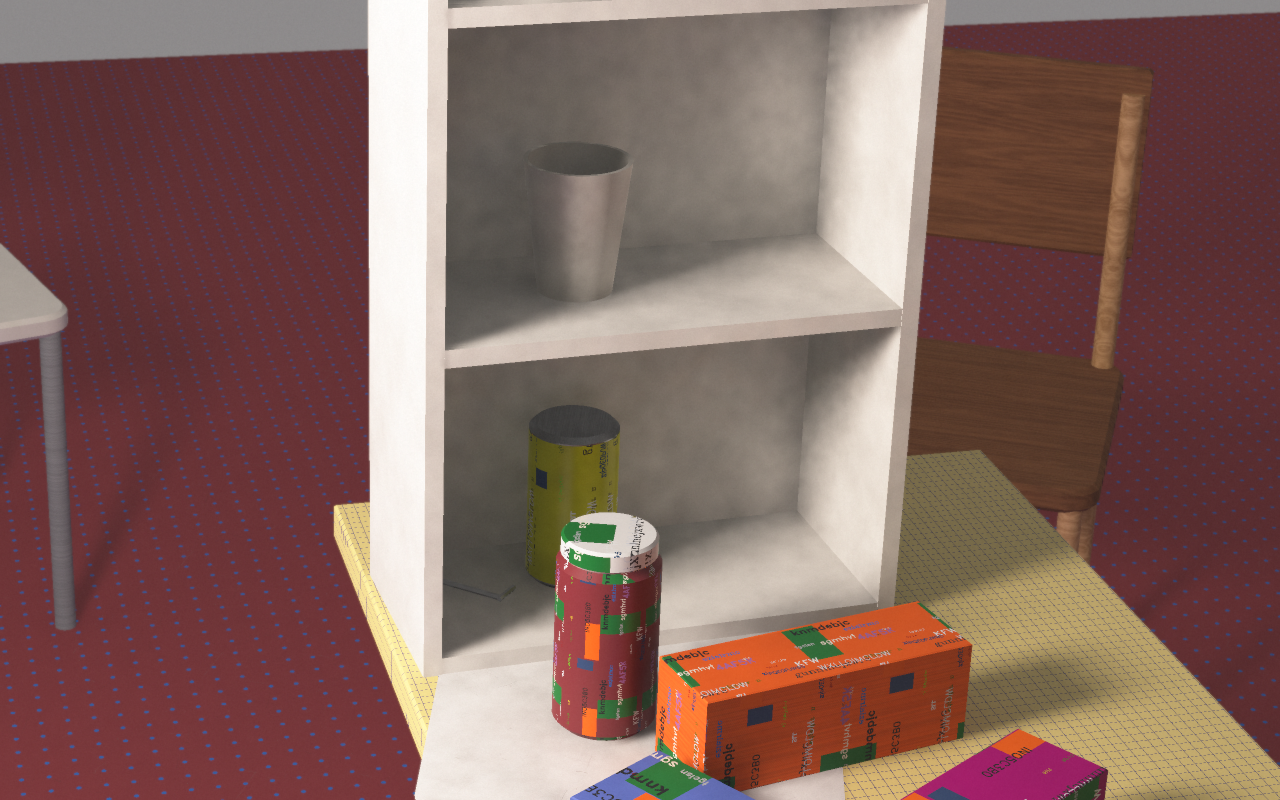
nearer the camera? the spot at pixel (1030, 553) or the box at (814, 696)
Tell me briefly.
I'd say the box at (814, 696).

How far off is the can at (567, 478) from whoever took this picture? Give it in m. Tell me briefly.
Estimated at 1.89 m.

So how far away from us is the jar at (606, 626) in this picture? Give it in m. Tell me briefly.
About 1.72 m.

